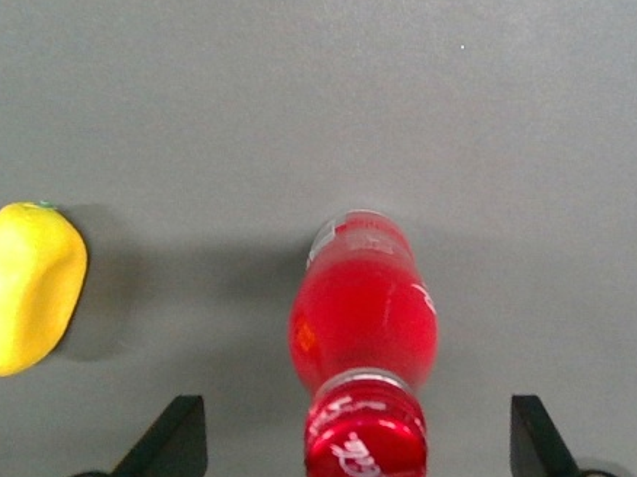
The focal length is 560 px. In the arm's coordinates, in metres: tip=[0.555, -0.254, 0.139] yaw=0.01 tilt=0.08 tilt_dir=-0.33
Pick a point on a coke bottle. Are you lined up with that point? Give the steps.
Coke bottle: pixel (361, 355)
Going straight down, the gripper lands at: (351, 409)
Offset right in the image ≈ 0.003 m
Offset up in the image ≈ 0.019 m
Image right, in the arm's axes = (cos(yaw), sin(yaw)) = (cos(0.01), sin(0.01)) = (1.000, 0.010)
Image up, in the arm's axes = (-sin(yaw), cos(yaw)) = (-0.010, 1.000)
Move = offset right × image right + offset up × image up = 0.003 × (1.000, 0.010) + 0.019 × (-0.010, 1.000) = (0.003, 0.019) m
Target = tip + move = (0.555, -0.254) + (0.003, 0.019) = (0.558, -0.235) m
Length of the move = √(0.003² + 0.019²) = 0.019 m
Lined up (within 0.02 m)? 0.019 < 0.02, so yes
